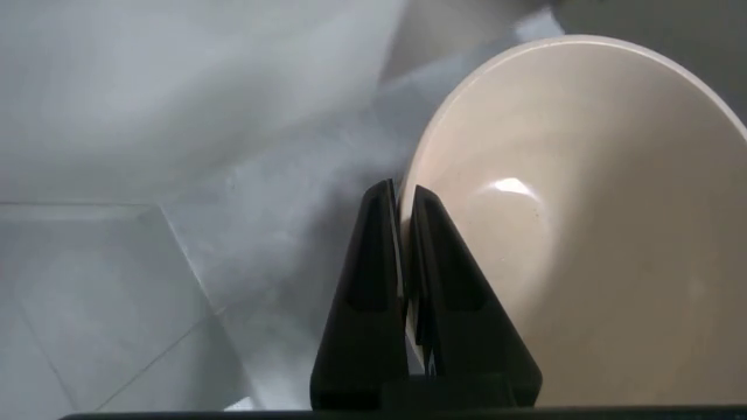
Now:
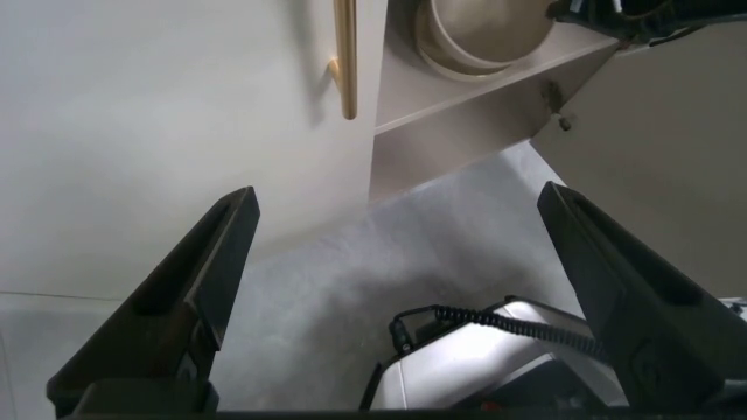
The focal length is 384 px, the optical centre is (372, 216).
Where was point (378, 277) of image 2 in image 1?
[381, 168]
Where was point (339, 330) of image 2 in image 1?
[342, 224]
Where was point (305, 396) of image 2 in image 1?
[312, 286]
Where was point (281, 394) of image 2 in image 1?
[289, 286]
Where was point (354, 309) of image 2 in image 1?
[356, 203]
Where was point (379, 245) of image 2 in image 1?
[381, 135]
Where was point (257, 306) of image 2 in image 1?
[256, 202]
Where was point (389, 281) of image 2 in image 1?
[392, 173]
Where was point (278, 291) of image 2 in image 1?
[276, 186]
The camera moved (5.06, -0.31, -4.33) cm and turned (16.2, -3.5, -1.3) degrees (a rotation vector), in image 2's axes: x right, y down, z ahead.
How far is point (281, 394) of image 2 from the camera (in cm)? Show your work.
Same point in image 1: (289, 286)
Lens distortion: small
Corrected for the turn = (289, 286) rotated by (-16.2, 3.5, 1.3) degrees = (304, 404)
Parallax in x = 304 - 281 = 23 px
Pixels from centre = 304 - 372 = -68 px
Depth = (focal length * move right - pixels from centre * move ahead) / parallax = (384 * 5.06 - (-68) * (-4.33)) / 23 = (1943.04 - 294.44) / 23 = 1648.6 / 23 = 71.7 cm
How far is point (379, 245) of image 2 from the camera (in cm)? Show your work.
Same point in image 1: (381, 135)
Lens distortion: small
Corrected for the turn = (381, 135) rotated by (-16.2, 3.5, 1.3) degrees = (405, 245)
Parallax in x = 405 - 379 = 26 px
Pixels from centre = 405 - 372 = 33 px
Depth = (focal length * move right - pixels from centre * move ahead) / parallax = (384 * 5.06 - 33 * (-4.33)) / 26 = (1943.04 - (-142.89)) / 26 = 2085.93 / 26 = 80.2 cm
